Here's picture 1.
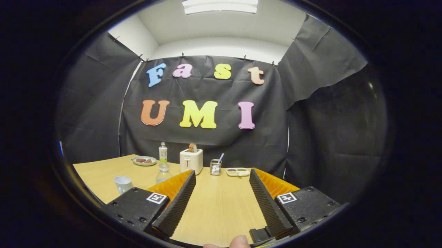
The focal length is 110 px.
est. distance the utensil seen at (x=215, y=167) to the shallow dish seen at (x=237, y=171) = 151 mm
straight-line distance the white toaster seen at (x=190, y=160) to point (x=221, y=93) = 749 mm
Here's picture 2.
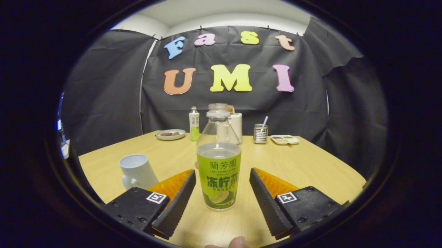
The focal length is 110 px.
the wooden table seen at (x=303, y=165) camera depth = 295 mm
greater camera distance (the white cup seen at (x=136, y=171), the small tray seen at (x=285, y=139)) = the small tray
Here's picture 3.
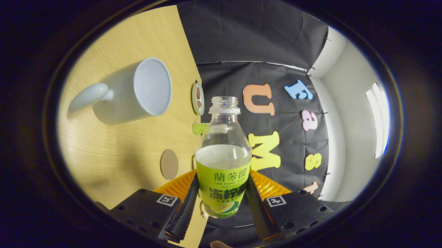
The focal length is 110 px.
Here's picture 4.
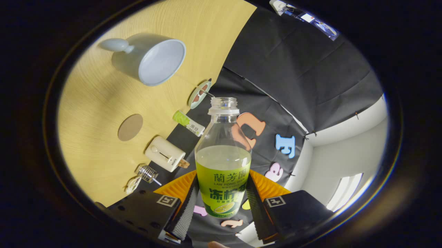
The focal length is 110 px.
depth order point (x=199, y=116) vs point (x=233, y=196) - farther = point (x=199, y=116)
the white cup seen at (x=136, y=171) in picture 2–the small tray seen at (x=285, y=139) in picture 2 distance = 669 mm
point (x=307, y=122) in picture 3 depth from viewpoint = 870 mm
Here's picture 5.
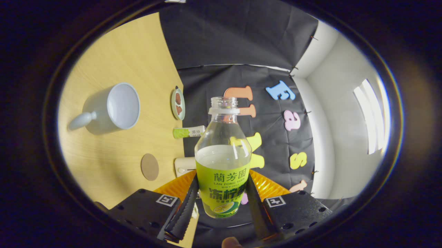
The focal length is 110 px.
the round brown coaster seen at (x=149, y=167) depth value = 290 mm
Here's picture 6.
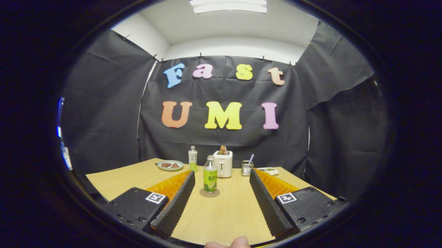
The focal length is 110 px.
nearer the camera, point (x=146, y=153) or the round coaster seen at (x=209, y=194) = the round coaster seen at (x=209, y=194)
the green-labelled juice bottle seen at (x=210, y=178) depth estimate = 426 mm
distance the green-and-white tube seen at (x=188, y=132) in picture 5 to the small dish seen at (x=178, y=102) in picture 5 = 257 mm
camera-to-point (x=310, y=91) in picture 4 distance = 746 mm
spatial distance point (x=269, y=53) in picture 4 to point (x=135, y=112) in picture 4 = 955 mm
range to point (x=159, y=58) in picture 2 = 827 mm
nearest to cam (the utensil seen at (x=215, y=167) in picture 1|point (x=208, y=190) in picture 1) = point (x=208, y=190) in picture 1
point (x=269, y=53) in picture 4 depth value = 630 mm
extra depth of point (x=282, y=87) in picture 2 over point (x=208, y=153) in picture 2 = 609 mm
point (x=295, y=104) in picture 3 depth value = 902 mm
